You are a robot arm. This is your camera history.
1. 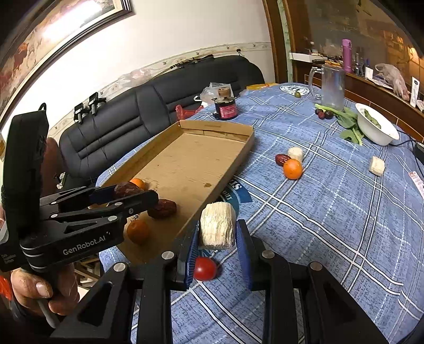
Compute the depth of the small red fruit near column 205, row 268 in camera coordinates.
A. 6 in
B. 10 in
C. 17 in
A
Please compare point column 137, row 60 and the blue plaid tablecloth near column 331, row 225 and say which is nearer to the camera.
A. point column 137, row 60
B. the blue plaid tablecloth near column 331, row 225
B
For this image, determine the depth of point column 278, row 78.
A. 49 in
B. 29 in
A
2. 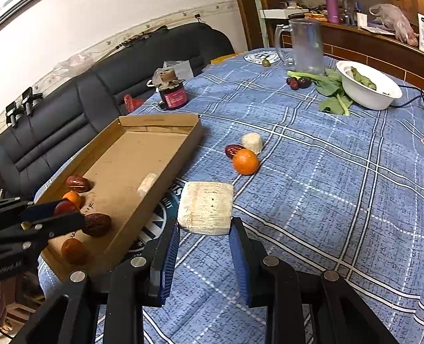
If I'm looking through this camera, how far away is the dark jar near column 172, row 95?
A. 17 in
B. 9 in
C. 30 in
A
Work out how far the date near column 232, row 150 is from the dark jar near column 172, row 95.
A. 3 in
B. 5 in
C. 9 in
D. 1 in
C
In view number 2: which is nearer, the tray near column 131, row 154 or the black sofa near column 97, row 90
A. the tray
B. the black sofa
A
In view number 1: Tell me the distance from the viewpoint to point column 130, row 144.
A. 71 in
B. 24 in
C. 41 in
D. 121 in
C
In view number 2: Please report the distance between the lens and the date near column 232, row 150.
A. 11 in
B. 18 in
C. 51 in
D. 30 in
A
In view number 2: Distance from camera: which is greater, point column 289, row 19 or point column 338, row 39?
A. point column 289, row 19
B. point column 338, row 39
A
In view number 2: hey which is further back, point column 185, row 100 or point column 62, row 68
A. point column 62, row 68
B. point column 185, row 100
A
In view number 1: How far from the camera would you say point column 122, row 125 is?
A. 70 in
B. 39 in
B
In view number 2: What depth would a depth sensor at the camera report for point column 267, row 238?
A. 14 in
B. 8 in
B
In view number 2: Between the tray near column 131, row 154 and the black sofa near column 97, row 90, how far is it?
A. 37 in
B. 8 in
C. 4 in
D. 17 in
A
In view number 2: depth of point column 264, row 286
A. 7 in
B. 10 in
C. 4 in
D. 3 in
D
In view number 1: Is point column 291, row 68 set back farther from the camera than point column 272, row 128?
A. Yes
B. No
A
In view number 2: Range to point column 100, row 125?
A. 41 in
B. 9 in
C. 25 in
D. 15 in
A
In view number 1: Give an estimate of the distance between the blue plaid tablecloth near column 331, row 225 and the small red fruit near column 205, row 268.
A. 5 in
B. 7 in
B
